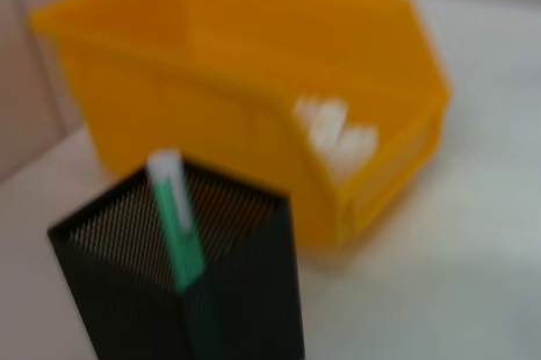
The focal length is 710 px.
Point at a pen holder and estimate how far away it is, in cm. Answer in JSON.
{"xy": [199, 357], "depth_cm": 28.2}
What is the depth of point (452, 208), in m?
0.465
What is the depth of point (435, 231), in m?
0.446
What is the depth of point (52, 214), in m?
0.468
